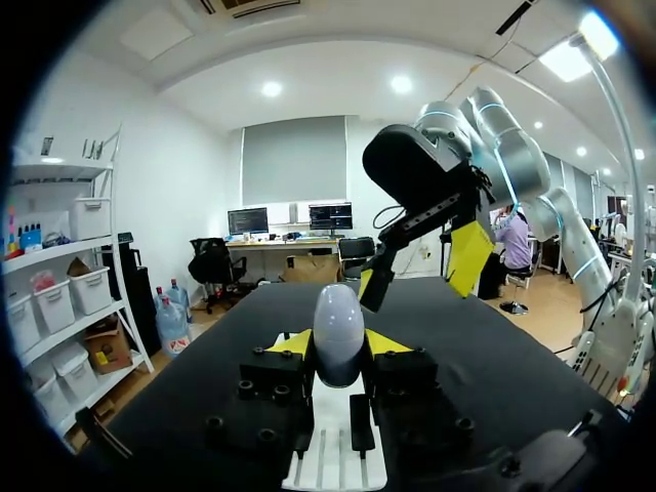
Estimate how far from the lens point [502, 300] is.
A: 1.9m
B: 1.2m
A
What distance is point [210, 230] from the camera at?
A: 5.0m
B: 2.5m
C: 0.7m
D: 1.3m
B
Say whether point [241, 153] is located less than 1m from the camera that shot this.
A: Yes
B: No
B
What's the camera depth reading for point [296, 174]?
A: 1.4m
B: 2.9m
B
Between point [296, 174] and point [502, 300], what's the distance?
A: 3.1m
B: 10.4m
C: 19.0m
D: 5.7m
A
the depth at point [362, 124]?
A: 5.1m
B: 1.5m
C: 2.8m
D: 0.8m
C
